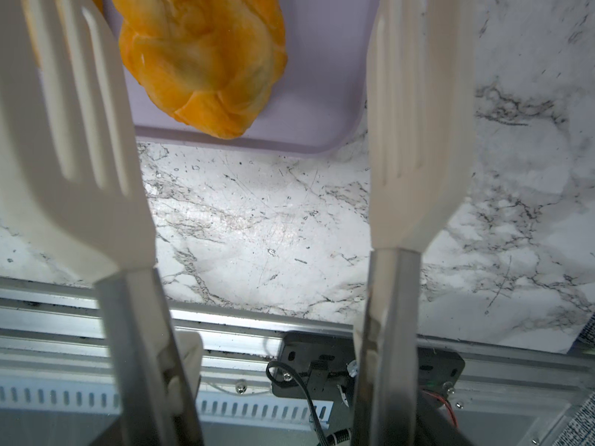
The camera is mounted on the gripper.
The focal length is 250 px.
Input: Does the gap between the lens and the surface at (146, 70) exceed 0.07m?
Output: Yes.
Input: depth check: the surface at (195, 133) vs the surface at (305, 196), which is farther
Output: The surface at (305, 196).
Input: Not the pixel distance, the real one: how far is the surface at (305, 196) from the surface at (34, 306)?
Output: 0.245m.
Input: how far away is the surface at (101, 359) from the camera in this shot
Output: 0.224m.
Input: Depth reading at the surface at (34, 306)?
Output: 0.202m.
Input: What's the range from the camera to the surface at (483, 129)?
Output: 0.203m.
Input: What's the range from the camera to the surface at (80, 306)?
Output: 0.204m.
